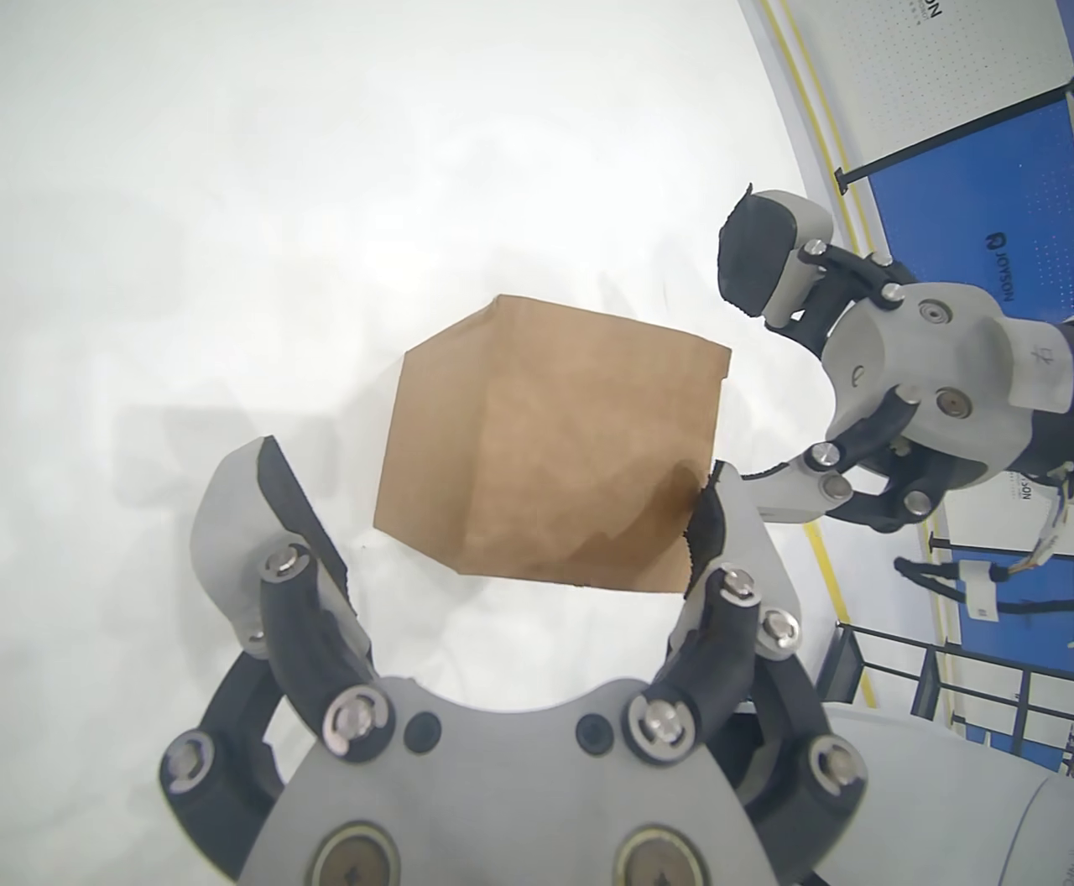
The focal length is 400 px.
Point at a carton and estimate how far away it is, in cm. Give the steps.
Position in the image: (554, 444)
Edges: (523, 579), (577, 308)
Apparent size = √((577 - 523)² + (579 - 308)²) = 276 px
Actual size ≈ 7.5 cm
Distance from the camera = focal length · actual size / apparent size = 400 · 7.5 / 276 = 10.9 cm
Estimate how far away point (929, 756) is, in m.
0.327
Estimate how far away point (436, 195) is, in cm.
18.5
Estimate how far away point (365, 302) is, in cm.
16.6
